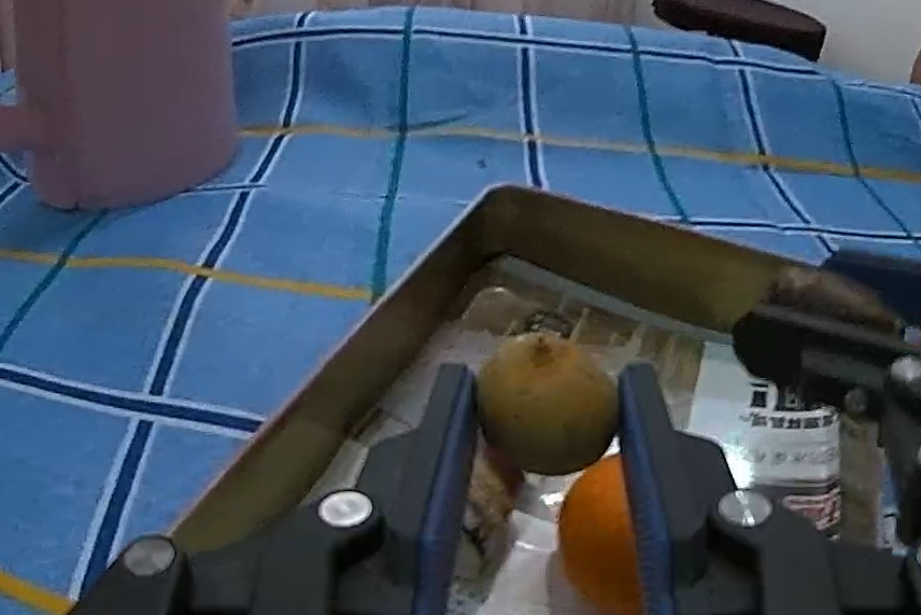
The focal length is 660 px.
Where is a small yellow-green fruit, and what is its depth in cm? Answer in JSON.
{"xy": [550, 403], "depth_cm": 10.6}
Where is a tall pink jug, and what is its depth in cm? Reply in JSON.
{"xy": [125, 116], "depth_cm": 27.7}
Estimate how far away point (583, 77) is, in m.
0.43
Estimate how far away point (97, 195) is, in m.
0.28
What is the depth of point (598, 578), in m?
0.14
